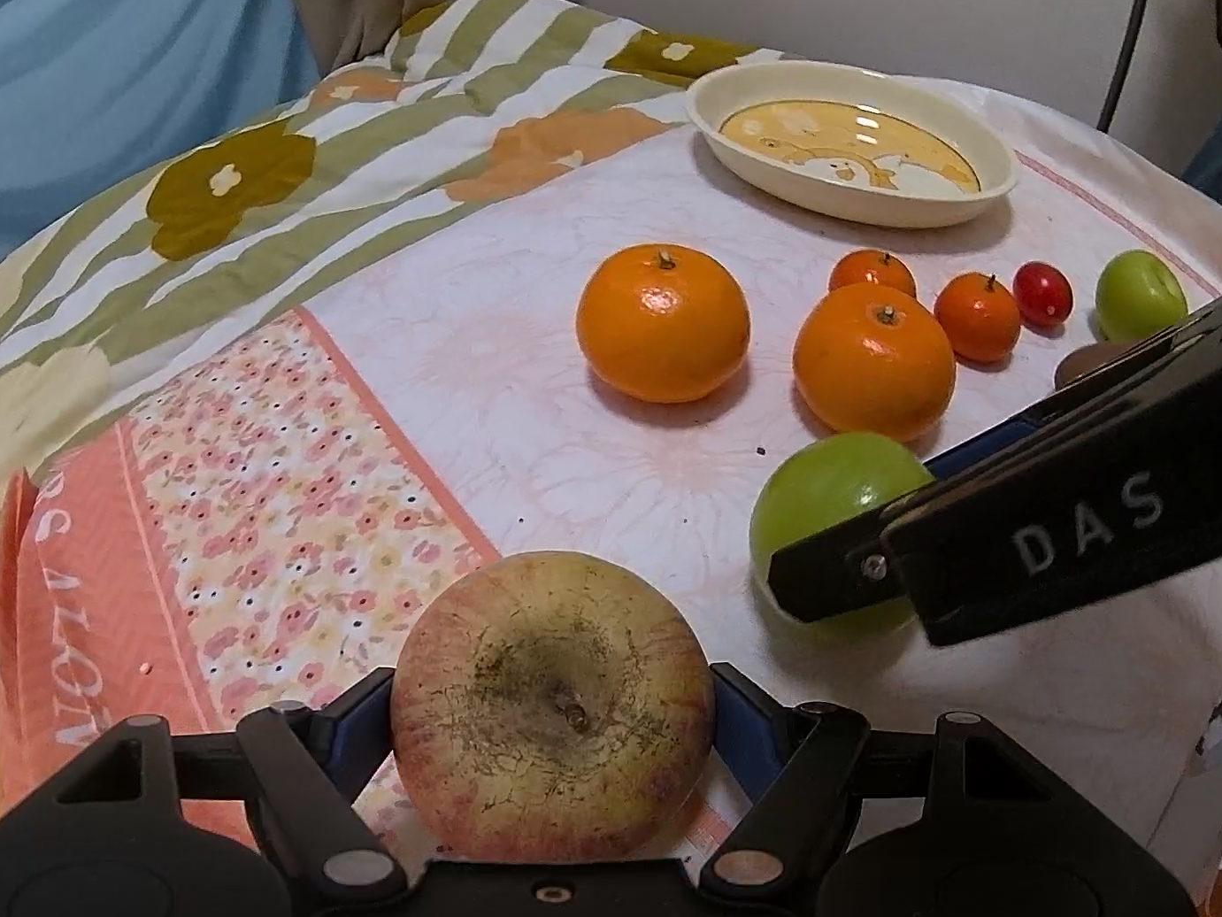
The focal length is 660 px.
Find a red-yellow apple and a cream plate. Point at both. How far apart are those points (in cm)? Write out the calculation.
Red-yellow apple: pixel (553, 690), depth ≈ 12.0 cm
Cream plate: pixel (848, 143), depth ≈ 32.4 cm
Gap across the image ≈ 32.0 cm
Depth gap = 32.4 - 12.0 = 20.4 cm
Distance = √(gap across the image² + depth gap²) = √(32.0² + 20.4²) = 37.9 cm
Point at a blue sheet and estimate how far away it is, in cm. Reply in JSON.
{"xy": [149, 35], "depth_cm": 84.9}
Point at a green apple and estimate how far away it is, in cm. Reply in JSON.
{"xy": [842, 475], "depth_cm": 14.6}
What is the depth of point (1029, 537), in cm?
6.5
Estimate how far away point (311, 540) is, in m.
0.224
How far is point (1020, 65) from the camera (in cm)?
60.5
